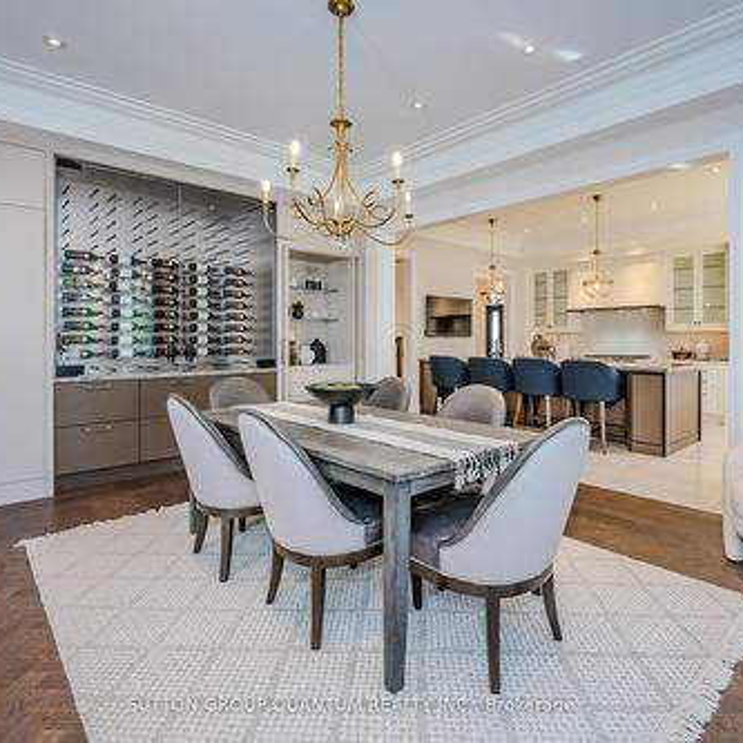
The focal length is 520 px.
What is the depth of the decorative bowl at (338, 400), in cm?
263.7
